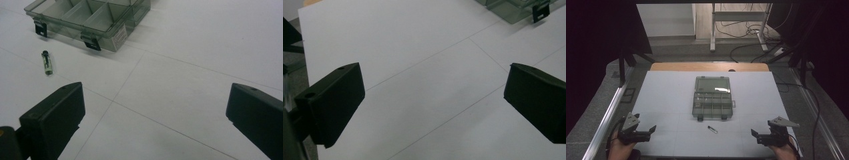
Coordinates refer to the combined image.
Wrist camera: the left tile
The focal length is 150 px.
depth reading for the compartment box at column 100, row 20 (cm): 23.6
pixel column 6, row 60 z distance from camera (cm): 25.3
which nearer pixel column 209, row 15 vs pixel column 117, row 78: pixel column 117, row 78
